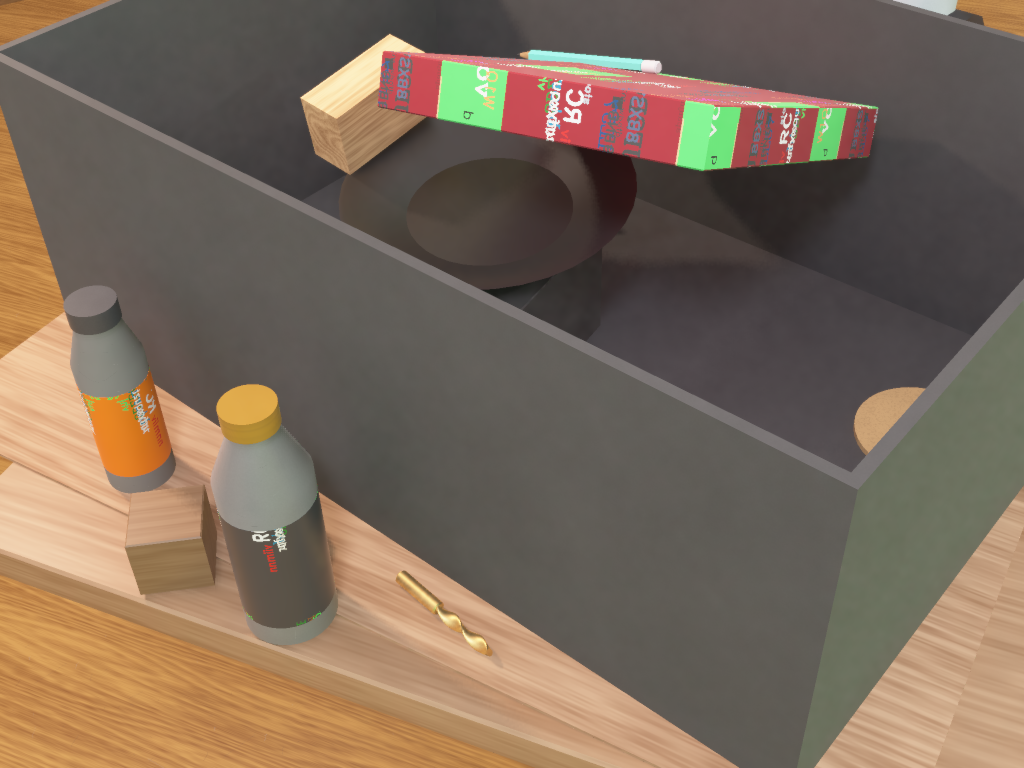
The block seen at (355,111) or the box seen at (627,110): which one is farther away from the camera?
The block is farther.
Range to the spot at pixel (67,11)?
The spot at pixel (67,11) sits about 116.1 inches away.
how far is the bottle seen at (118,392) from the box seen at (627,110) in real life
I'd say 13.3 inches.
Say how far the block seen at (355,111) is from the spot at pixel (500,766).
33.4 inches or so.
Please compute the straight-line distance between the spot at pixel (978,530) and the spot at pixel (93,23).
Estimated: 25.0 inches.
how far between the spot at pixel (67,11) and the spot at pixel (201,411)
Straight line: 95.6 inches.
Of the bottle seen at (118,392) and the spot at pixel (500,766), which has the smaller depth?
The bottle seen at (118,392) is in front.
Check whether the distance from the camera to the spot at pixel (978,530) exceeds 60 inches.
nope
